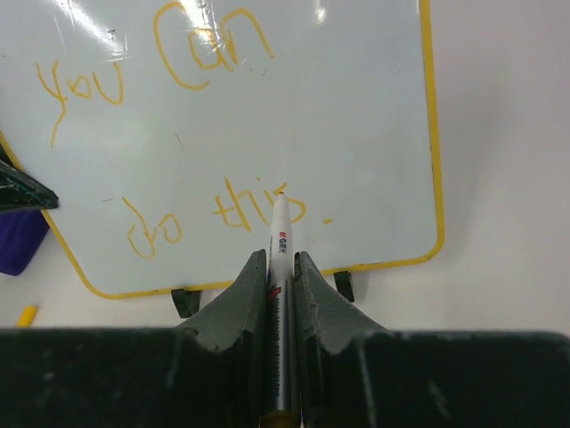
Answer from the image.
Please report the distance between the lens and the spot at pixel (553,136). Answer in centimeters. 39.7 centimeters
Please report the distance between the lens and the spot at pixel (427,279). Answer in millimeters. 353 millimeters
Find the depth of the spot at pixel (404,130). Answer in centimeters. 28.3 centimeters
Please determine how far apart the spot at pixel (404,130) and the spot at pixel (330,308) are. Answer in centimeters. 22.4 centimeters
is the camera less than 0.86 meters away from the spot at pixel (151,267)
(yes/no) Yes
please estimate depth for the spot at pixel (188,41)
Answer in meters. 0.291 meters
